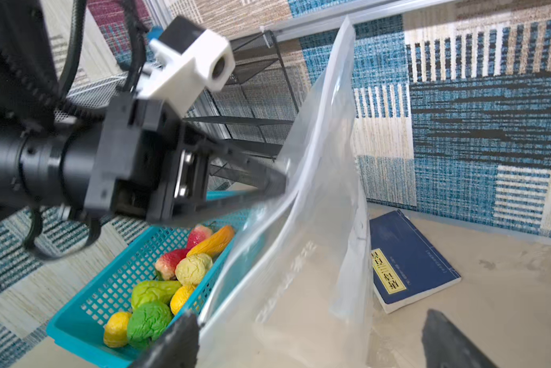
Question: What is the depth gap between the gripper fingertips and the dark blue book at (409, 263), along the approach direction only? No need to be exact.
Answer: ~284 millimeters.

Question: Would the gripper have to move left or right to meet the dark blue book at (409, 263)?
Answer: Right.

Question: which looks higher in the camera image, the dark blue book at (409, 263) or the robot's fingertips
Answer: The dark blue book at (409, 263).

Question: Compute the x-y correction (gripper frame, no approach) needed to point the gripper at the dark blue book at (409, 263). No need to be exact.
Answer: 172 millimeters right; 245 millimeters down.

